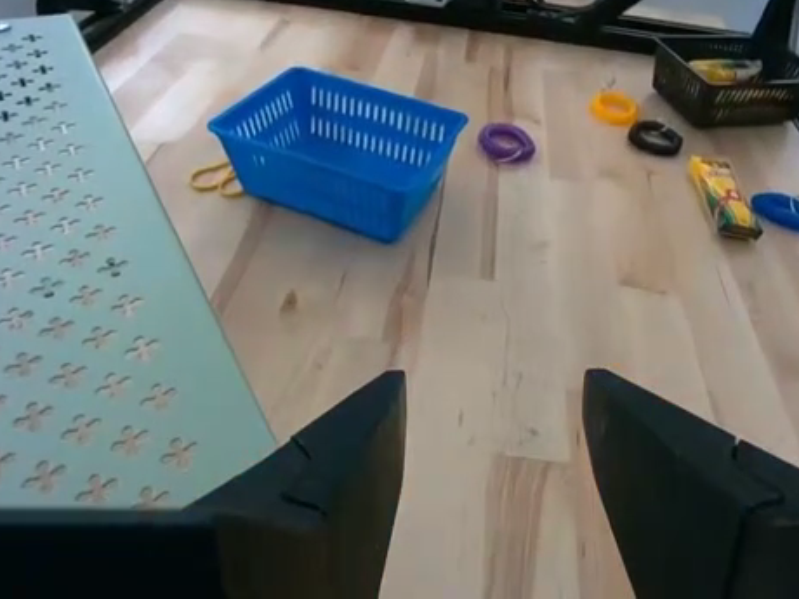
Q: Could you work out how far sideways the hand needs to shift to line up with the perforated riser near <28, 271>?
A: 11.9 centimetres left
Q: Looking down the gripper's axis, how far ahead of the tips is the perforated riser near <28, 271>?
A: 4.0 centimetres
